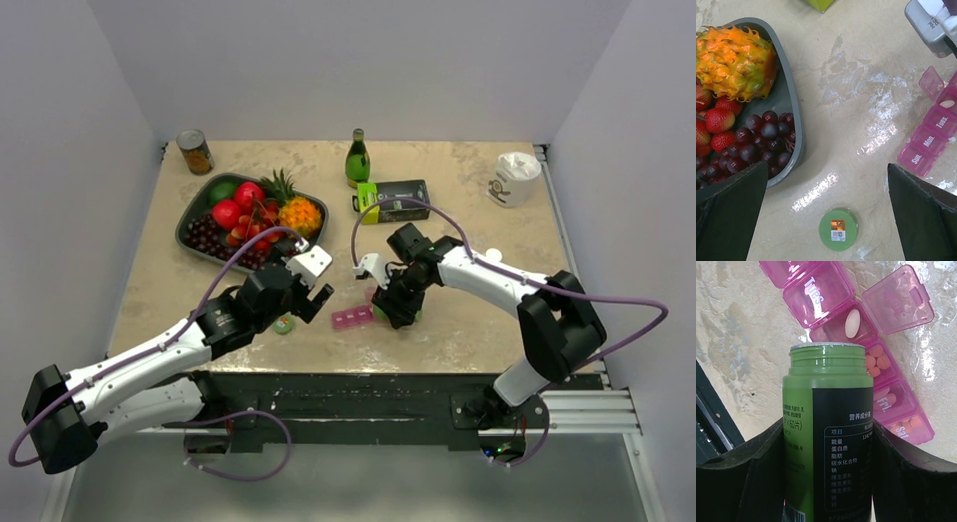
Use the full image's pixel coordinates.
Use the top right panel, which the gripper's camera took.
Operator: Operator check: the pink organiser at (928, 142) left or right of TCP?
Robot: right
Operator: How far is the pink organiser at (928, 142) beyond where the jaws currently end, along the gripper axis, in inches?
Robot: 3.1 inches
